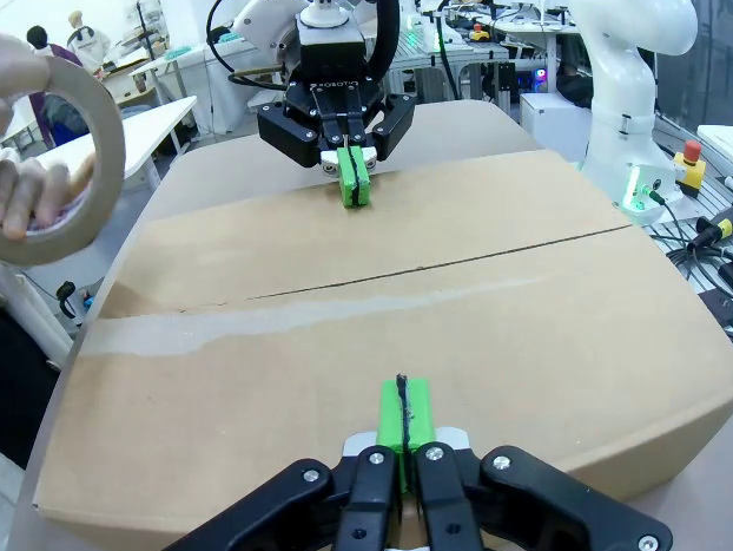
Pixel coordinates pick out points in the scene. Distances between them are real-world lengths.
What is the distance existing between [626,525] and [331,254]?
209mm

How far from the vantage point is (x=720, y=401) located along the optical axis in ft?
0.442

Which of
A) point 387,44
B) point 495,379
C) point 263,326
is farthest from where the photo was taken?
point 387,44

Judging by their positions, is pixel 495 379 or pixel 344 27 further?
pixel 344 27

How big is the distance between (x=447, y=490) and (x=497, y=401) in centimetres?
8.5

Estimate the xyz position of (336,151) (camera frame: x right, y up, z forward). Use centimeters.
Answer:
(-2.1, 8.5, 28.6)

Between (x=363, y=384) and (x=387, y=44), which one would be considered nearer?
(x=363, y=384)

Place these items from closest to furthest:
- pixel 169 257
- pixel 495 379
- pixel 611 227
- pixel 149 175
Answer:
pixel 495 379
pixel 611 227
pixel 169 257
pixel 149 175

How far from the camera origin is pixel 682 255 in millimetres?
534

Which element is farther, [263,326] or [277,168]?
[277,168]

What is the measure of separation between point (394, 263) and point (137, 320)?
0.508ft

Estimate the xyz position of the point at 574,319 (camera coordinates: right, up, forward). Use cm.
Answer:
(9.9, -2.0, 18.6)

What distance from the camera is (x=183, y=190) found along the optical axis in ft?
2.012

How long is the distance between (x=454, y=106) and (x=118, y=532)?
0.757 metres

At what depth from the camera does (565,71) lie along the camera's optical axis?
6.292 feet

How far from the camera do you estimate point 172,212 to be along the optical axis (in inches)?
22.17

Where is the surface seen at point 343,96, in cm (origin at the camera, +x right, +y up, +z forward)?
(-1.8, 14.0, 31.4)

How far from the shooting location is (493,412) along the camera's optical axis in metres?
0.158

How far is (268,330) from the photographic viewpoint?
208 millimetres

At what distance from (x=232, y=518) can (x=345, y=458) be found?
1.39 inches

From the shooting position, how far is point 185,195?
23.54 inches

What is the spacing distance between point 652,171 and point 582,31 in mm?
263

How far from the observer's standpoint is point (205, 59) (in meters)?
2.811
